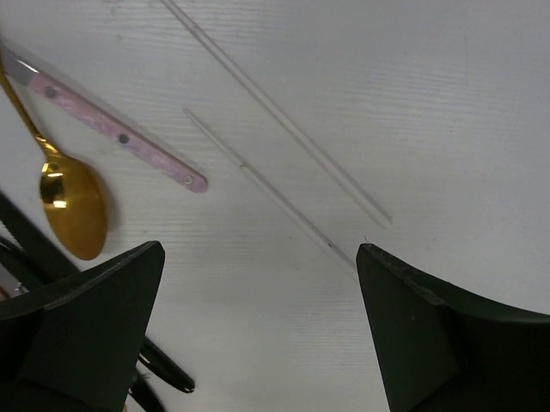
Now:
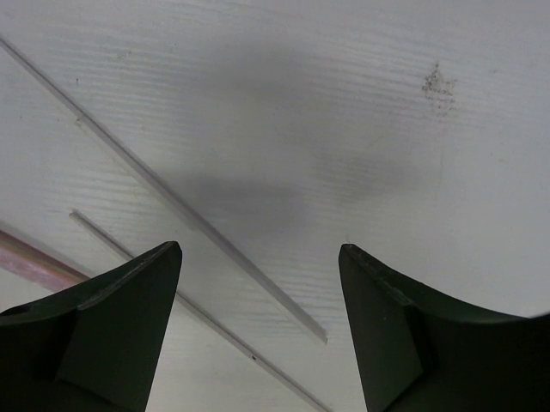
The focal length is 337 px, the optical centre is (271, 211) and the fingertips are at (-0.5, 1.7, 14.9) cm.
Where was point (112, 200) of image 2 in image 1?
[215, 100]
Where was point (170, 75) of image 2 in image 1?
out of view
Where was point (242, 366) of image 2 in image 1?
[319, 257]
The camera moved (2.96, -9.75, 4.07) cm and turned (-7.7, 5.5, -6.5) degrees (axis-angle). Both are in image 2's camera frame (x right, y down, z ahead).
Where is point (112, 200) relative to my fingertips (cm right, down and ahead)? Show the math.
In image 1: (215, 100)
Lens distortion: small
With the camera's turn undone = (215, 100) rotated by (7.7, -5.5, 6.5) degrees = (194, 36)
Disparity in y = 36 - 200 = -164 px
Pixels from centre = 36 - 211 = -175 px
Depth = (focal length × move down - pixels from centre × move ahead) / disparity = (337 × (-9.75) - (-175) × 4.07) / (-164) = (-3285.75 - (-712.25)) / (-164) = -2573.5 / (-164) = 15.7 cm
Right of the camera = (x - centre x) × depth / focal length = (112 - 271) × 15.7 / 337 = -7.4 cm
Down from the camera = (y - centre y) × depth / focal length = (200 - 211) × 15.7 / 337 = -0.5 cm
From the fingertips = (right, down, depth) - fingertips = (-7.4, -0.5, 15.7) - (-0.5, 1.7, 14.9) = (-6.9, -2.2, 0.8) cm
Between the fingers? no
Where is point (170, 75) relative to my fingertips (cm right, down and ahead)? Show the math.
In image 1: out of view, so can't triangulate
Depth by eye ≈ 13.4 cm
Right of the camera = (x - centre x) × depth / focal length = (170 - 271) × 13.4 / 337 = -4.0 cm
Down from the camera = (y - centre y) × depth / focal length = (75 - 211) × 13.4 / 337 = -5.4 cm
From the fingertips = (right, down, depth) - fingertips = (-4.0, -5.4, 13.4) - (-0.5, 1.7, 14.9) = (-3.5, -7.1, -1.5) cm
Between the fingers? no
